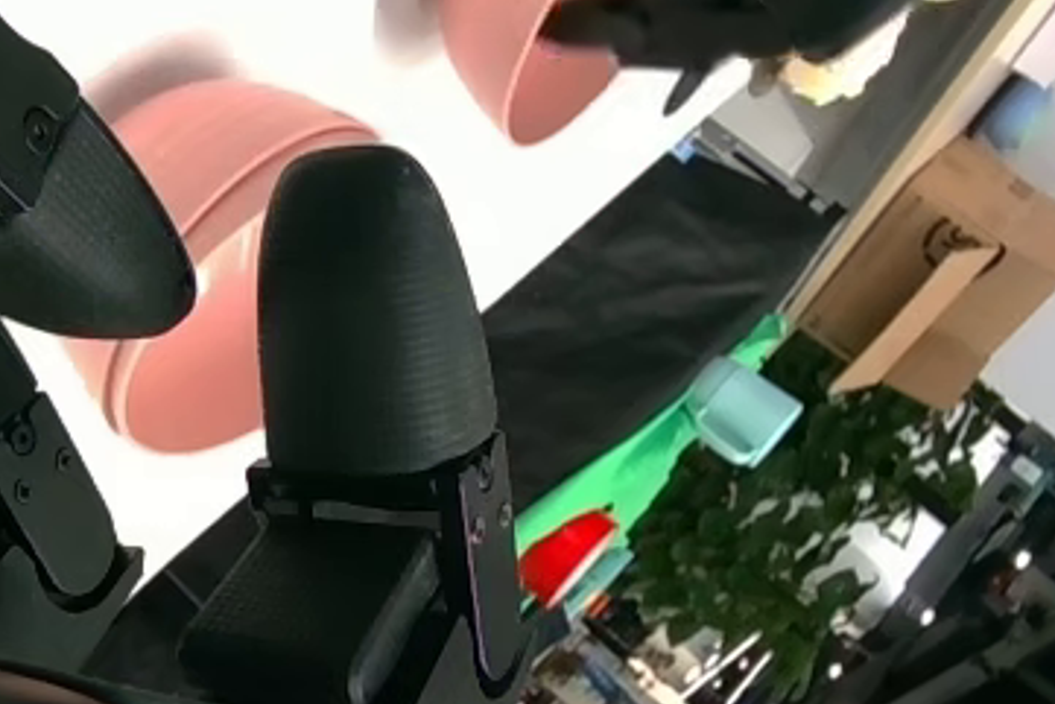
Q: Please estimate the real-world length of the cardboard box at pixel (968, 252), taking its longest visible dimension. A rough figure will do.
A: roughly 0.5 metres
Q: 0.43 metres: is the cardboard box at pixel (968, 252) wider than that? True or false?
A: false
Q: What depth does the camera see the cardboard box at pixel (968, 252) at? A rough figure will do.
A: roughly 1.9 metres
